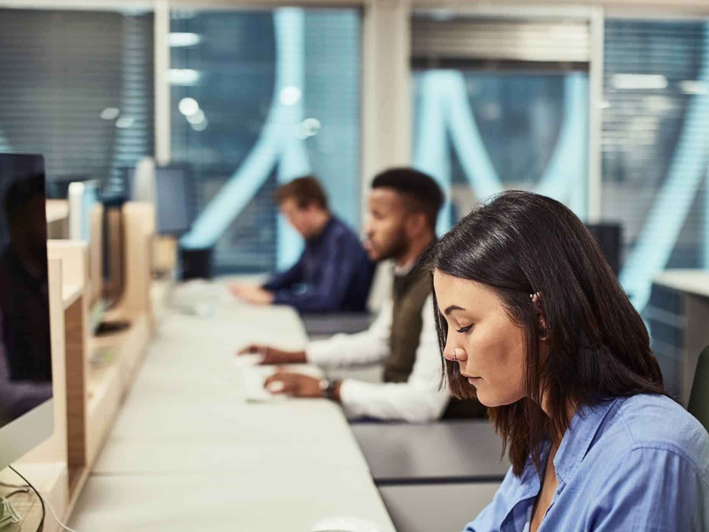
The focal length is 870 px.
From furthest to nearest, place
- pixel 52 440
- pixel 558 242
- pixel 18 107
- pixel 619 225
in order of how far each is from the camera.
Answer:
pixel 18 107, pixel 619 225, pixel 52 440, pixel 558 242

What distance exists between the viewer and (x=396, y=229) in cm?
260

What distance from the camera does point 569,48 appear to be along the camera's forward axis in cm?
556

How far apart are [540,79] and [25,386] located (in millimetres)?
4974

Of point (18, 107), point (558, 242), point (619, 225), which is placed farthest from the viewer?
point (18, 107)

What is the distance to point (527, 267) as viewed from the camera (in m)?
0.96

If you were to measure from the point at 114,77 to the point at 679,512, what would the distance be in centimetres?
509

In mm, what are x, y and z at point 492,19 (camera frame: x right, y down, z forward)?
(877, -1563, 5522)

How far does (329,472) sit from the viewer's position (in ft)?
5.55

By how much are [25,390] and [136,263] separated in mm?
2035

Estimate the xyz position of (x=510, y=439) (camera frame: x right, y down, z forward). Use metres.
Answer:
(0.20, 0.23, 1.13)

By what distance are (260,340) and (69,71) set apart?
2.93 m

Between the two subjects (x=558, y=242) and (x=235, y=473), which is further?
(x=235, y=473)

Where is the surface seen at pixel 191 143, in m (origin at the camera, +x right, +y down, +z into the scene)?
(-1.03, -0.77, 5.49)

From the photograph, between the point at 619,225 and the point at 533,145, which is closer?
the point at 619,225

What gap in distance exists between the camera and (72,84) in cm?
534

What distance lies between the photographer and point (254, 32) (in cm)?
548

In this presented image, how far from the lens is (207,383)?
8.11 feet

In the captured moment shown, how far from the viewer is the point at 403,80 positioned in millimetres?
5346

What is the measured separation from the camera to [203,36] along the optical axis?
542 cm

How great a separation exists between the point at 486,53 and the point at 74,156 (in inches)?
105

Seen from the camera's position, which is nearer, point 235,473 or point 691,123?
point 235,473

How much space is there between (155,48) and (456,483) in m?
4.16
